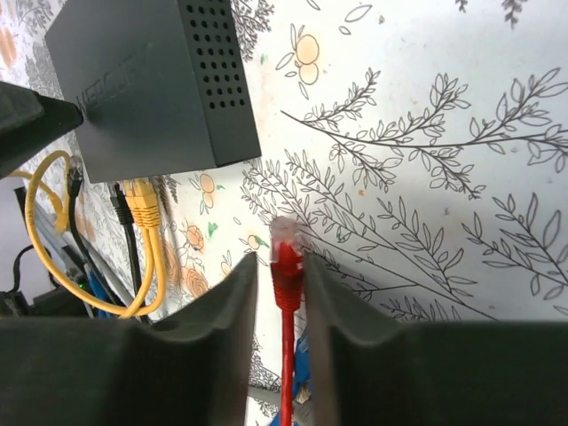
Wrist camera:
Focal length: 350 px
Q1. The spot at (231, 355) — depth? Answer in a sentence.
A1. The spot at (231, 355) has a depth from the camera of 7.6 centimeters.

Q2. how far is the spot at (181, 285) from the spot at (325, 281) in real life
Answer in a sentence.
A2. The spot at (325, 281) and the spot at (181, 285) sit about 17.4 centimeters from each other.

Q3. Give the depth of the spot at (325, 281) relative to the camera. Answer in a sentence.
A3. Along the camera's viewing axis, the spot at (325, 281) is 10.8 centimeters out.

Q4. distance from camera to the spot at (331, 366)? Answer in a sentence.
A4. The picture puts the spot at (331, 366) at a depth of 6.5 centimeters.

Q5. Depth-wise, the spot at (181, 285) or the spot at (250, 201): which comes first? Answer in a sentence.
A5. Between the spot at (181, 285) and the spot at (250, 201), the one that comes first in depth is the spot at (250, 201).

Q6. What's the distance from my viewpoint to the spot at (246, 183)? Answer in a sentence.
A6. From the viewpoint of this photo, the spot at (246, 183) is 16.6 centimeters away.

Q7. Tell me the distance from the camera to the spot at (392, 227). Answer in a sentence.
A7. From the lens, the spot at (392, 227) is about 11.9 centimeters away.

